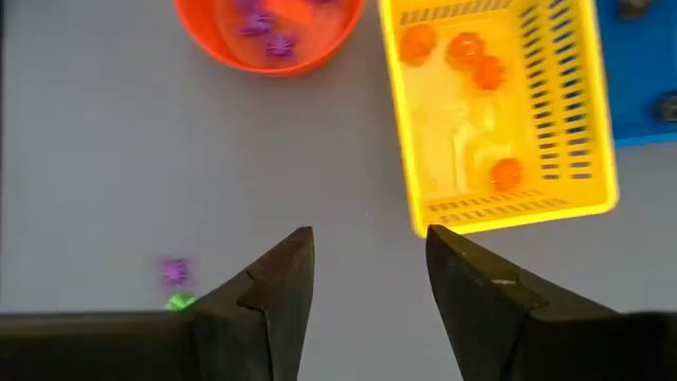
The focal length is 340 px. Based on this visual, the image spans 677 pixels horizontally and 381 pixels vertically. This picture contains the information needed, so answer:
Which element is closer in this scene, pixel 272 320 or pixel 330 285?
pixel 272 320

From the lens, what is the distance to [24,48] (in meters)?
0.250

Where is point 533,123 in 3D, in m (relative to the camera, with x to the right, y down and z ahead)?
(0.136, -0.047, 0.235)

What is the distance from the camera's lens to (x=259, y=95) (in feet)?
0.808

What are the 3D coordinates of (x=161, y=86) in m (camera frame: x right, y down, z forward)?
(-0.127, -0.076, 0.248)

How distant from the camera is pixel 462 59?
9.23 inches

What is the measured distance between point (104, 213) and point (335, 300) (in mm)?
181

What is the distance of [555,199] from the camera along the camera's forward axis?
208mm

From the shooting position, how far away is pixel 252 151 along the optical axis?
24.7cm

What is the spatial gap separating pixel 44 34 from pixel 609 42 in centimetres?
40.7

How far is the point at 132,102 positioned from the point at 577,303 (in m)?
0.281

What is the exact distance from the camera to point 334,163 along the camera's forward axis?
0.246m

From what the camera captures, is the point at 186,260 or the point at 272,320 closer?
the point at 272,320

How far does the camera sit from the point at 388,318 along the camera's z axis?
0.246 metres

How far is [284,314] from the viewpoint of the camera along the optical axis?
7.0cm

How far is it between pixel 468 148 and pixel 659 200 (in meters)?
0.143
